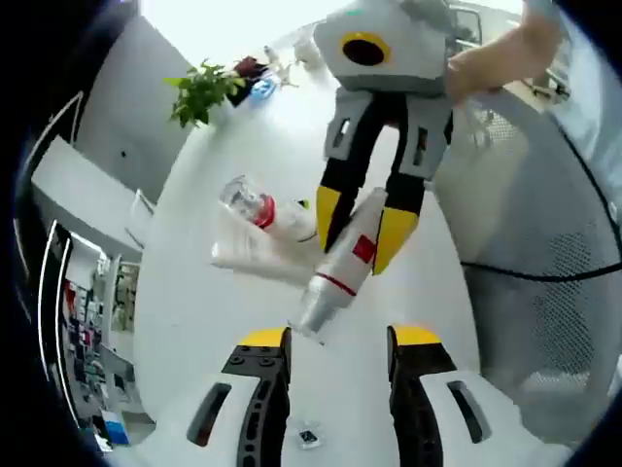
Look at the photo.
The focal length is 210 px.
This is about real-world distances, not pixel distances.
Tell me how far it is between pixel [337, 329] and pixel [226, 287].
24.4 cm
Tell me how far it is between pixel [294, 136] and pixel [402, 356].
50.3 cm
Tell me how far it is between pixel [375, 237] and pixel [164, 276].
70.0 cm
Pixel [250, 200] is how far from the camera?
19.2 cm
Is pixel [164, 276] nearer the camera than pixel [402, 356], or is it the reverse?
pixel [402, 356]
